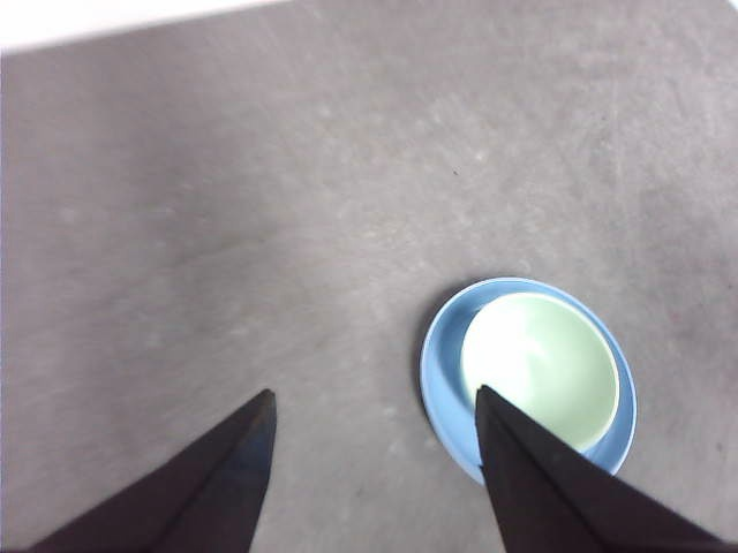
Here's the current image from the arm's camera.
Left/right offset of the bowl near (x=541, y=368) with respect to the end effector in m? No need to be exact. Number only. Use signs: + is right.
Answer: +0.15
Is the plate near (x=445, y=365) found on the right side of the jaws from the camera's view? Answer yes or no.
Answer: Yes.
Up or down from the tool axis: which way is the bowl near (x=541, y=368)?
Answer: down
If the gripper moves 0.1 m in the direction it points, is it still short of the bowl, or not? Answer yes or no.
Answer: Yes.
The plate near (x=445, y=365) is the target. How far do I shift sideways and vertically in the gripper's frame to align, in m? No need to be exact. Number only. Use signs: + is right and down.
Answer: +0.06, +0.17
